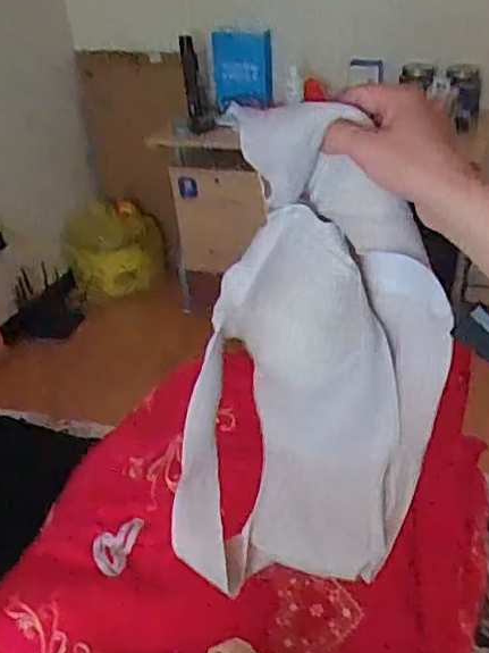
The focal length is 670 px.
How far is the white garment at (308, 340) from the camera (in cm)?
57.3
